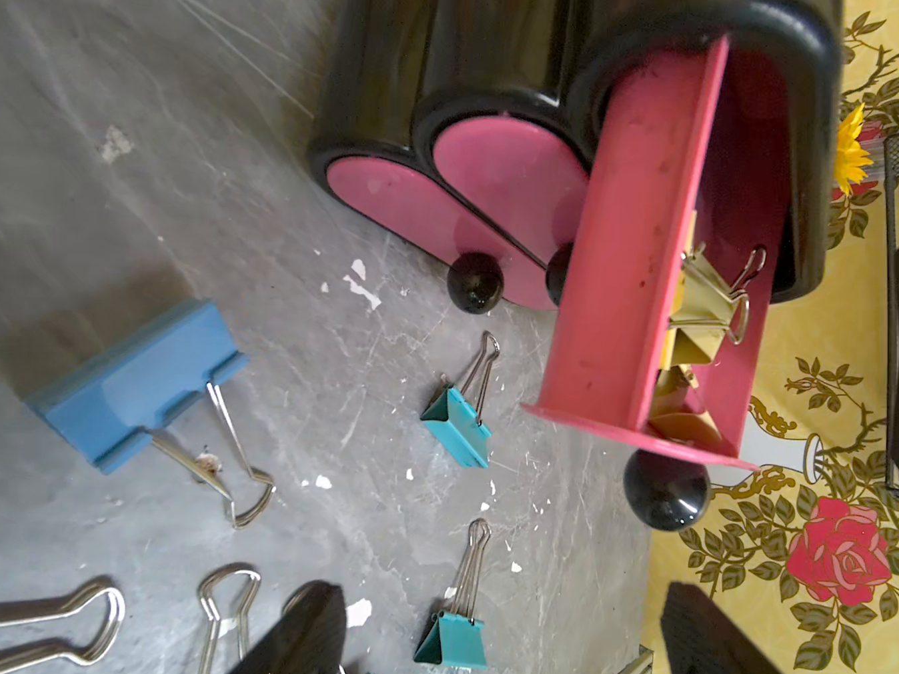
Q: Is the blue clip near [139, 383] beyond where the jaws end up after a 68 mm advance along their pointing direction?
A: no
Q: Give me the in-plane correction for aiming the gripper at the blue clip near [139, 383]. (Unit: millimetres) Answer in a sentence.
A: Adjust 107 mm left and 21 mm up.
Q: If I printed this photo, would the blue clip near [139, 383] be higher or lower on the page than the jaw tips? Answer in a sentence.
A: The blue clip near [139, 383] is higher in the photo.
